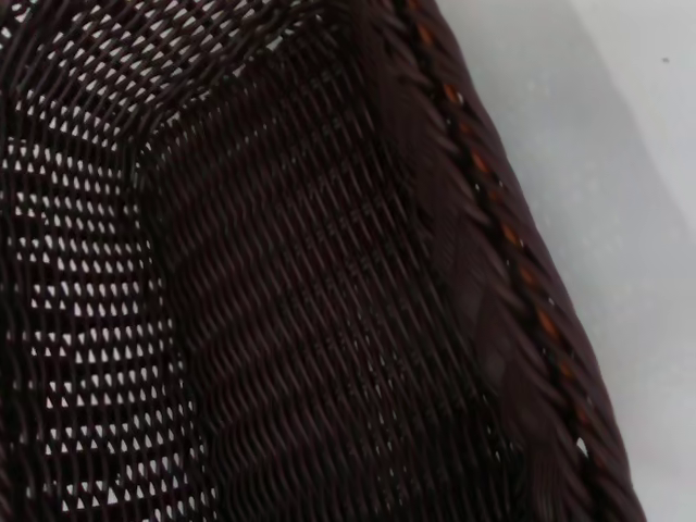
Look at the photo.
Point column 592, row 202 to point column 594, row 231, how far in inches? about 0.5 in
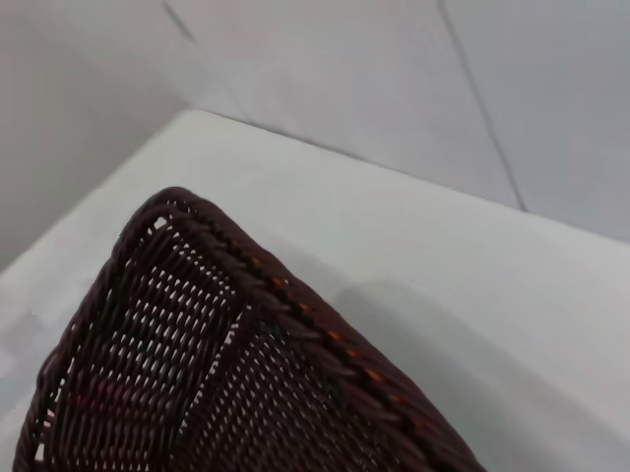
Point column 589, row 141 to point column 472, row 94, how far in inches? about 2.9 in
